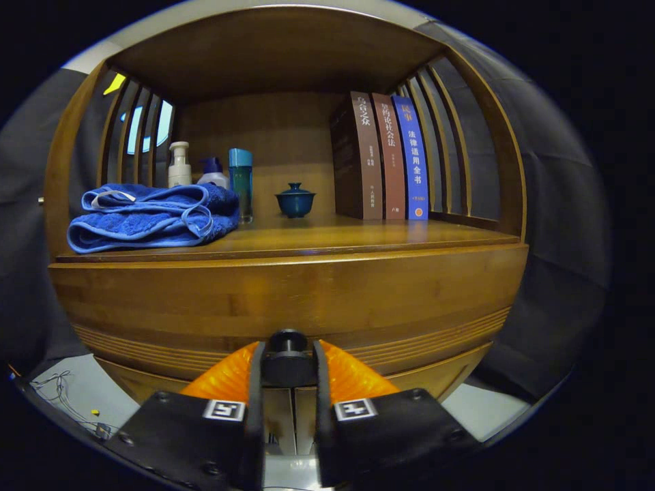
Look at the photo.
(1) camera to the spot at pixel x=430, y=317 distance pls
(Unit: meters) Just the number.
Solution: 0.154
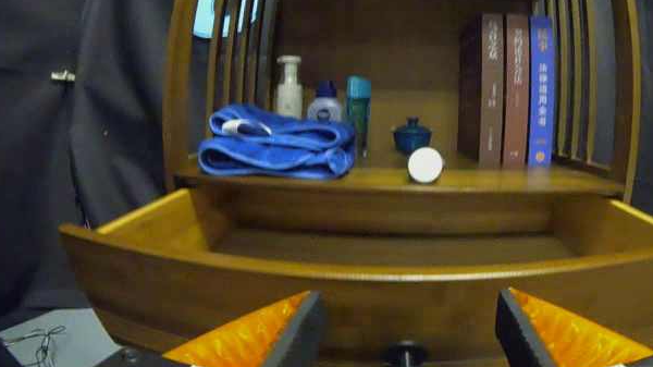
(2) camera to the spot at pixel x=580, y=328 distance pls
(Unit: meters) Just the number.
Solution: 0.087
